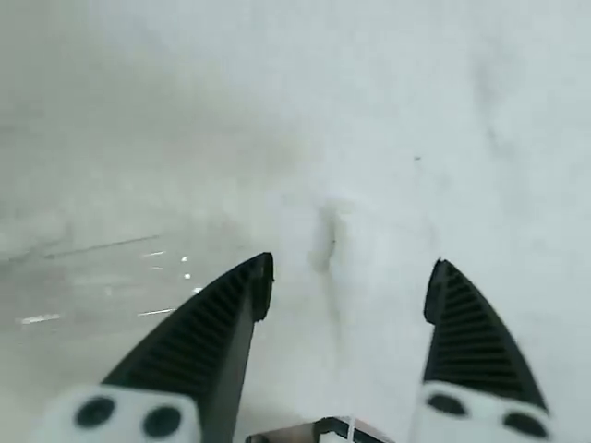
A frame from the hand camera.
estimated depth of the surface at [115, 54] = 6.3 inches.
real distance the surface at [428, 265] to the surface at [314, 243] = 2.2 inches.
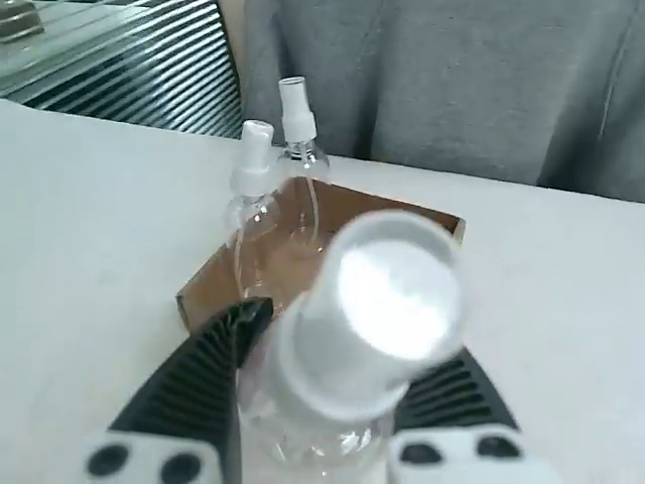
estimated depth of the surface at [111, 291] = 15.8 inches.
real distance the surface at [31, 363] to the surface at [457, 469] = 14.2 inches.
